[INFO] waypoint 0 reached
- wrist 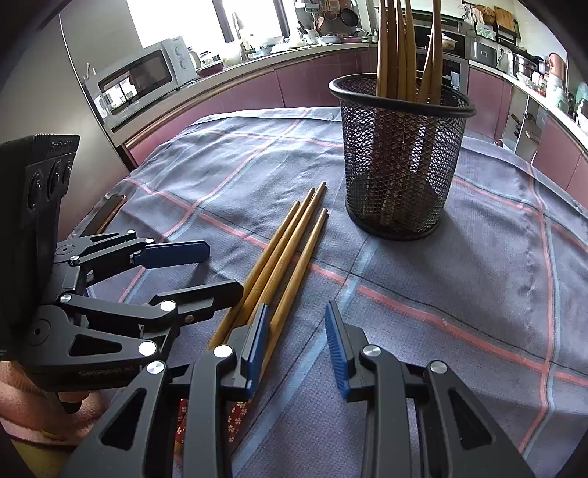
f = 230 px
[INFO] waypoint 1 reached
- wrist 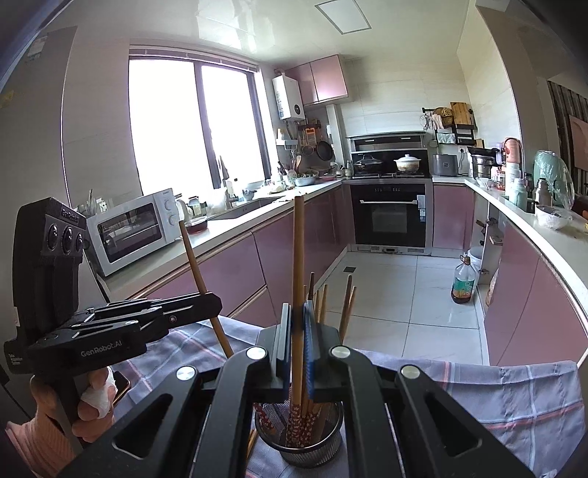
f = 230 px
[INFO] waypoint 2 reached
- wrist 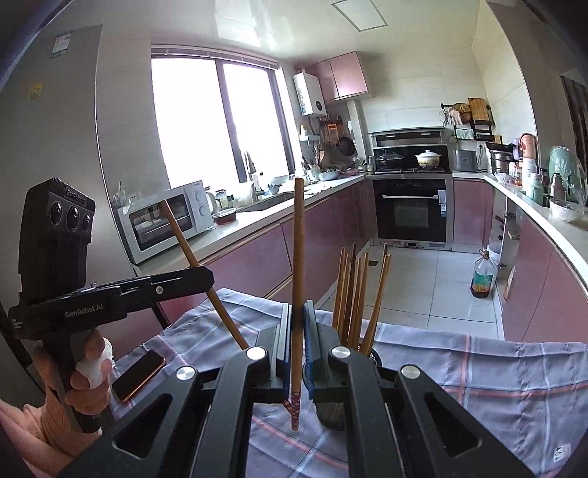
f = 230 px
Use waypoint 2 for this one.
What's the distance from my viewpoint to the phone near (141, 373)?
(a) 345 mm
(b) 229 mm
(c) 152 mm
a

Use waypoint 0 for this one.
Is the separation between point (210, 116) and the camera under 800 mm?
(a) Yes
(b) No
a

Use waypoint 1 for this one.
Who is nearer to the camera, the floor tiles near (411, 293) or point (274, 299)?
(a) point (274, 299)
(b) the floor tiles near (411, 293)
a

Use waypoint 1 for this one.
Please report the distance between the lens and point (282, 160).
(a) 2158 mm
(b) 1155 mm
a

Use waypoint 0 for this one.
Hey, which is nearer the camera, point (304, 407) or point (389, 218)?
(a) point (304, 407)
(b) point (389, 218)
a

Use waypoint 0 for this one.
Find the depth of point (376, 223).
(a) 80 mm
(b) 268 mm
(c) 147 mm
c

